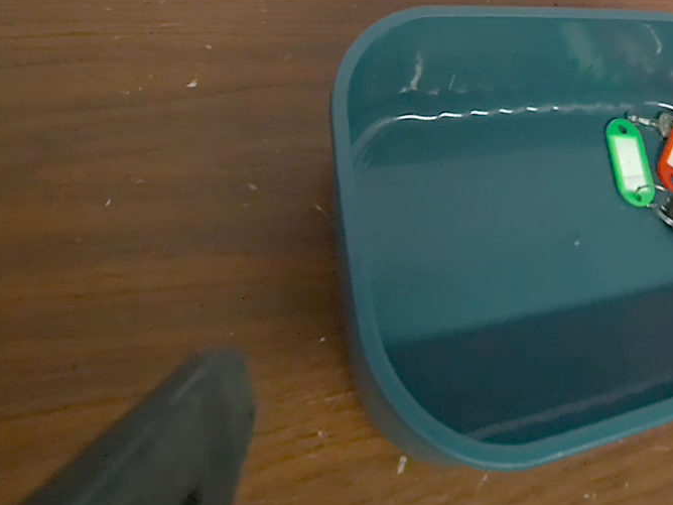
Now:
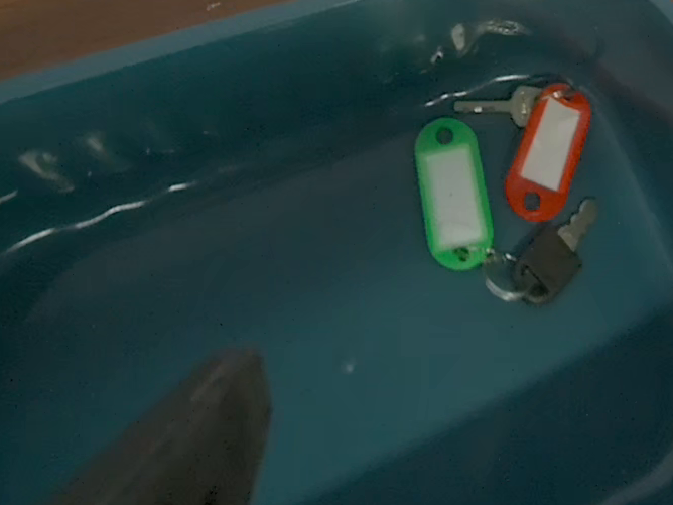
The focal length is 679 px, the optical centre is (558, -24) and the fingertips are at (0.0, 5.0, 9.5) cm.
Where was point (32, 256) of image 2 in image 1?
[401, 127]
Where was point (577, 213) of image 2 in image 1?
out of view
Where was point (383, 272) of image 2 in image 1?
[592, 196]
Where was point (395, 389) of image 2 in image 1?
[604, 262]
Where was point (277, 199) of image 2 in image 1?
[530, 138]
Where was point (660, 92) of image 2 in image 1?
out of view
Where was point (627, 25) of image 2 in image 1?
out of view
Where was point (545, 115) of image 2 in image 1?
out of view
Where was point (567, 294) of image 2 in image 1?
out of view
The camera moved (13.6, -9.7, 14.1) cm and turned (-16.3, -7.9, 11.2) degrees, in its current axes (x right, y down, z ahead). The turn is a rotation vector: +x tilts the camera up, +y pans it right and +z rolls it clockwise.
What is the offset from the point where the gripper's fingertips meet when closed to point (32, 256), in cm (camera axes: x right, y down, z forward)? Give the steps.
Match in image 1: (401, 127)
Lens distortion: small
With the camera's turn undone = (401, 127) rotated by (16.3, 7.9, -11.2) degrees = (512, -51)
Shift in x = 512 - 32 = 480 px
Pixels from centre = 512 - 558 = -46 px
Depth = (focal length × move right - pixels from centre × move ahead) / shift = (679 × 13.6 - (-46) × 14.1) / 480 = (9234.4 - (-648.6)) / 480 = 9883 / 480 = 20.6 cm
Right of the camera ≈ -16.0 cm
Down from the camera ≈ 7.9 cm
Offset = (right, down, depth) - fingertips = (-16.0, 7.9, 20.6) - (0.0, 5.0, 9.5) = (-16.0, 2.9, 11.1) cm
Would closing now pinch that exact spot? no
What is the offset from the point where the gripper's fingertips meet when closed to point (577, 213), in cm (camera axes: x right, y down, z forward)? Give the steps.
Match in image 1: out of view, so can't triangulate
Estimated depth ≈ 23.9 cm
Right of the camera ≈ 0.7 cm
Down from the camera ≈ 7.8 cm
Offset = (right, down, depth) - fingertips = (0.7, 7.8, 23.9) - (0.0, 5.0, 9.5) = (0.7, 2.8, 14.4) cm
Would closing now pinch that exact spot? no
